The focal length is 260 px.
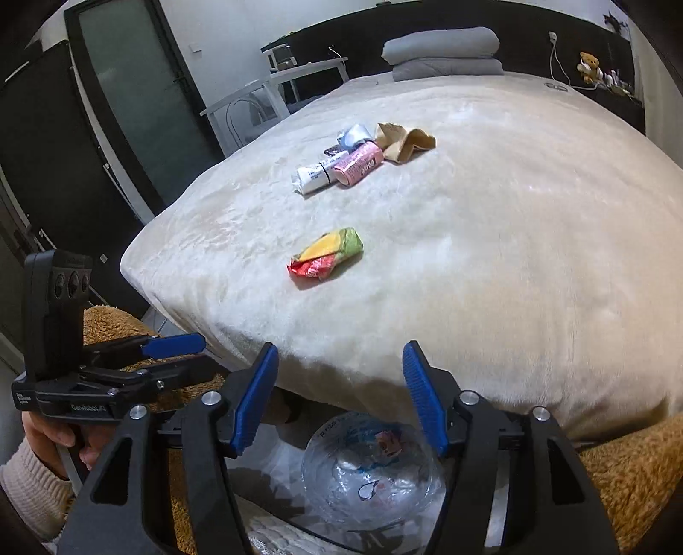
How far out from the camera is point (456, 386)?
8.4cm

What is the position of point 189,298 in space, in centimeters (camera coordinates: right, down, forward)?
(-19.1, 1.9, 29.8)

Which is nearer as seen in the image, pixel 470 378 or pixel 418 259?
pixel 470 378

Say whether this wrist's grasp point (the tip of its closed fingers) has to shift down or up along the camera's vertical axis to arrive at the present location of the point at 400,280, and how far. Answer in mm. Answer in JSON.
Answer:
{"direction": "up", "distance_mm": 39}

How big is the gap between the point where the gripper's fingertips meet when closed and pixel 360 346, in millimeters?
68

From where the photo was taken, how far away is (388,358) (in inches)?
7.19

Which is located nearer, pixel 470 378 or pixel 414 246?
pixel 470 378

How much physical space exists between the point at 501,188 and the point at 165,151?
1653 millimetres

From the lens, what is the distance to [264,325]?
0.239 metres

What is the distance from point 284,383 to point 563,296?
0.297 m

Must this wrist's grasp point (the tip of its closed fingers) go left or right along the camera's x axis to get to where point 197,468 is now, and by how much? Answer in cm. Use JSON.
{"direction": "left", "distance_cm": 3.7}

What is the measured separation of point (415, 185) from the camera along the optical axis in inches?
10.24

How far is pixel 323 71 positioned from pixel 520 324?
2208mm

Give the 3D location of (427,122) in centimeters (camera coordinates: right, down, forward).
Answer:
(15.6, -28.4, 38.0)

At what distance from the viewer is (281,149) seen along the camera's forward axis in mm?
490

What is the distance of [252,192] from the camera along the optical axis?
415 mm

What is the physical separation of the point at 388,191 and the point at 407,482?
1.754 feet

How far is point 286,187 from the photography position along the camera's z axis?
15.12 inches

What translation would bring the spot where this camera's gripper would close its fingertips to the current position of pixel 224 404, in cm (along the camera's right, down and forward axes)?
(-3.8, 0.3, -5.6)

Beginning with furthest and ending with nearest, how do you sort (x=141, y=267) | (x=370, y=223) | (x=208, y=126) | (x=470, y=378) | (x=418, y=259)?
(x=208, y=126), (x=141, y=267), (x=370, y=223), (x=418, y=259), (x=470, y=378)

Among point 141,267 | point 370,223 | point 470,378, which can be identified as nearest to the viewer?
point 470,378

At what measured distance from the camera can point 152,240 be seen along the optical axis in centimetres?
45.7

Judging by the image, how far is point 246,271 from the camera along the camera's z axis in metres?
0.285

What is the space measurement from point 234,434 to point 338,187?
316 millimetres

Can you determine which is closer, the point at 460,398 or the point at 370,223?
the point at 460,398

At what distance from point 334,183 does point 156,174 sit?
140.0cm

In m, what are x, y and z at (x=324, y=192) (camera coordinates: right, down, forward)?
(-0.018, -0.120, 0.331)
